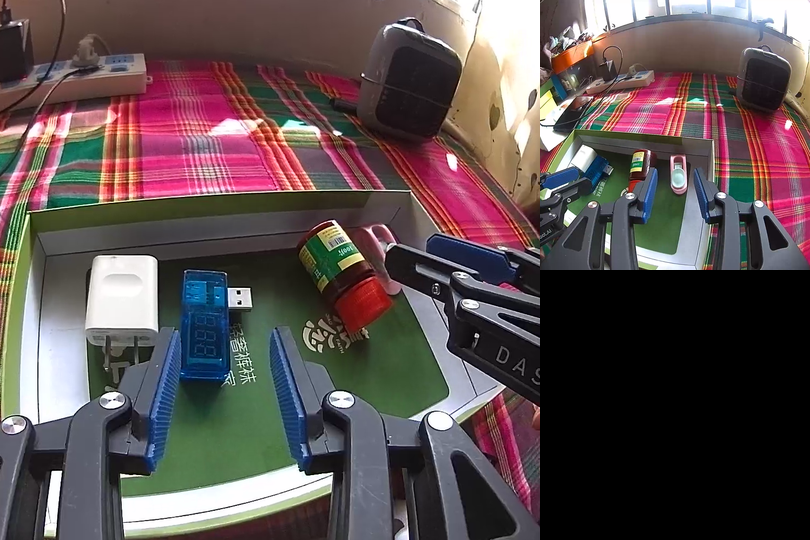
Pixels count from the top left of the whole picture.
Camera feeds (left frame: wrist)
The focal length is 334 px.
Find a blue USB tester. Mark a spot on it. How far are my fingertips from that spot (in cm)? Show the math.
Where the fingertips would meet: at (221, 337), depth ≈ 13.1 cm
Blue USB tester: at (203, 324), depth ≈ 14.6 cm
Forward = object depth − fingertip depth = 14.6 − 13.1 = 1.5 cm
Right of the fingertips ≈ -0.8 cm
Down from the fingertips ≈ -0.2 cm
Straight-line distance = √(forward² + right² + down²) = √(1.5² + (-0.8)² + (-0.2)²) = 1.7 cm
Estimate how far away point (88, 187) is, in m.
0.213
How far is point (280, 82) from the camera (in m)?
0.396
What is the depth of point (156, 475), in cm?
11.3
